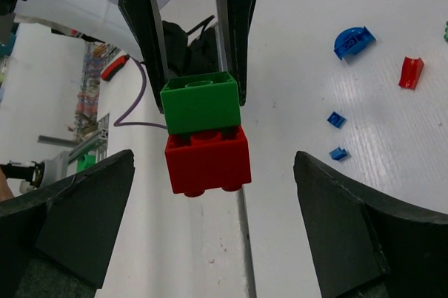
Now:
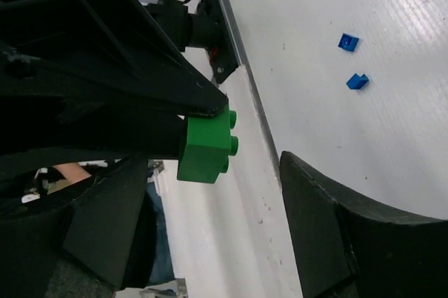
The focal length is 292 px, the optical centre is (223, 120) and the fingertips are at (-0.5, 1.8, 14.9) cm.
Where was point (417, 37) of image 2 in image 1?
[392, 132]
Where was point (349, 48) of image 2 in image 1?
[336, 125]
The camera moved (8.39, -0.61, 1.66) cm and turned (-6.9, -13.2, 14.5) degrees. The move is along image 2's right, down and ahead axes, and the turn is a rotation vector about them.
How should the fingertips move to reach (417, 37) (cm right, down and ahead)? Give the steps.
In image 1: (392, 132)
Lens distortion: small
Without the rotation = (392, 132) rotated by (6.9, 13.2, -14.5) degrees = (492, 35)
Parallax in x = 492 - 417 = 75 px
Pixels from centre = 492 - 223 = 269 px
Depth = (focal length × move right - pixels from centre × move ahead) / parallax = (292 × 8.39 - 269 × 1.66) / 75 = (2449.88 - 446.54) / 75 = 2003.34 / 75 = 26.7 cm
Right of the camera ≈ 18.0 cm
Down from the camera ≈ -7.7 cm
From the fingertips = (right, down, depth) - fingertips = (18.0, -7.7, 26.7) - (-0.5, 1.8, 14.9) = (18.5, -9.5, 11.8) cm
Between the fingers? no
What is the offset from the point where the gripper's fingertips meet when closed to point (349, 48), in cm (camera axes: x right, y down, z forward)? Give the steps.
In image 1: (336, 125)
Lens distortion: small
Without the rotation = (336, 125) rotated by (6.9, 13.2, -14.5) degrees = (416, 46)
Parallax in x = 416 - 349 = 67 px
Pixels from centre = 416 - 223 = 193 px
Depth = (focal length × move right - pixels from centre × move ahead) / parallax = (292 × 8.39 - 193 × 1.66) / 67 = (2449.88 - 320.38) / 67 = 2129.5 / 67 = 31.8 cm
Right of the camera ≈ 13.9 cm
Down from the camera ≈ -7.9 cm
From the fingertips = (right, down, depth) - fingertips = (13.9, -7.9, 31.8) - (-0.5, 1.8, 14.9) = (14.4, -9.7, 16.9) cm
Between the fingers? no
